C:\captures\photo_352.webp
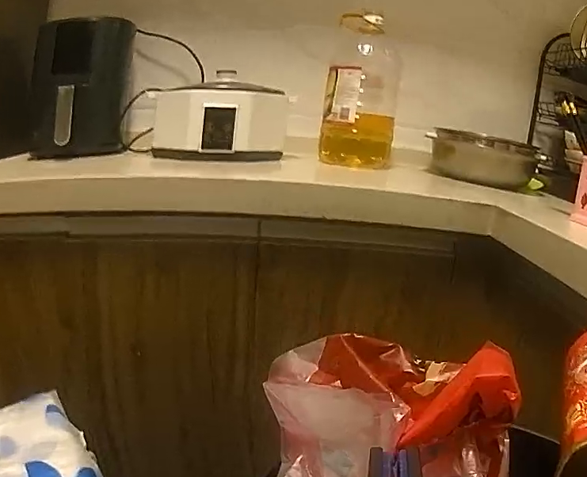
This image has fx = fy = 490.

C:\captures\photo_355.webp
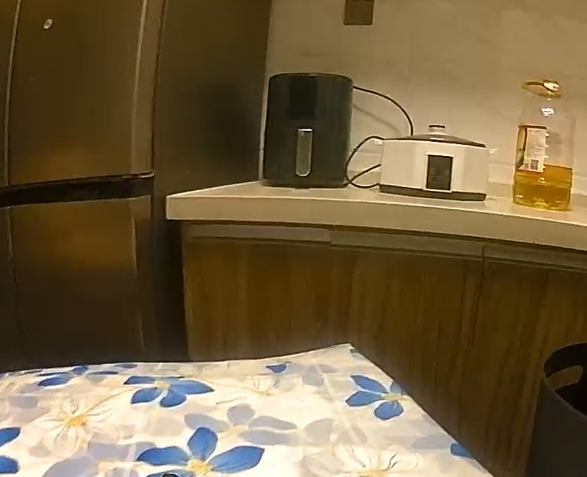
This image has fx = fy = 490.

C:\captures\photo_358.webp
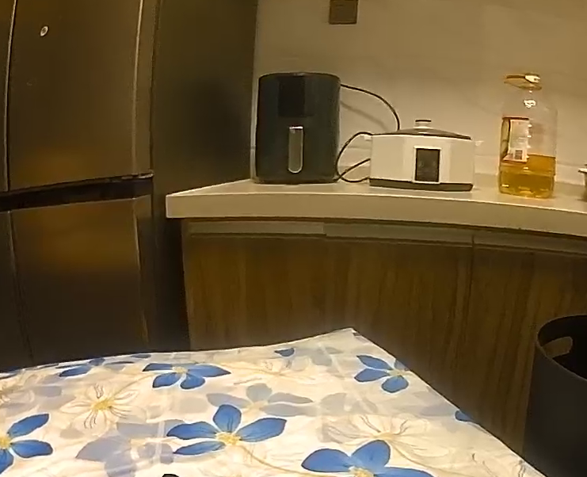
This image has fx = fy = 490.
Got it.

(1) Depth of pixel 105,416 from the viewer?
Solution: 0.427 m
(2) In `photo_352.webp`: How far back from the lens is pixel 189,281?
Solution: 0.717 m
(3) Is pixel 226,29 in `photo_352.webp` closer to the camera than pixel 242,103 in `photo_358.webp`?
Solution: Yes
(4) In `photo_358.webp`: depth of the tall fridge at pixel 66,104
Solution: 0.929 m
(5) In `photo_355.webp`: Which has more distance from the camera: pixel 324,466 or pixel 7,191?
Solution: Pixel 7,191
